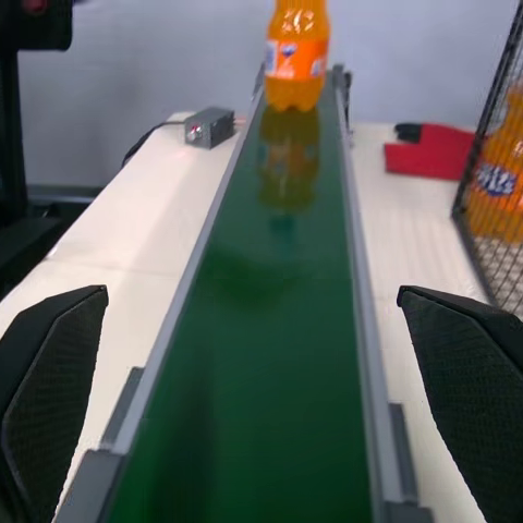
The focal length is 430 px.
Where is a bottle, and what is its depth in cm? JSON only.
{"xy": [299, 26], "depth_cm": 40.6}
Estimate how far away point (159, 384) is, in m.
0.167
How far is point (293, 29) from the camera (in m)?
0.409
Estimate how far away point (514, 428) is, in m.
0.064
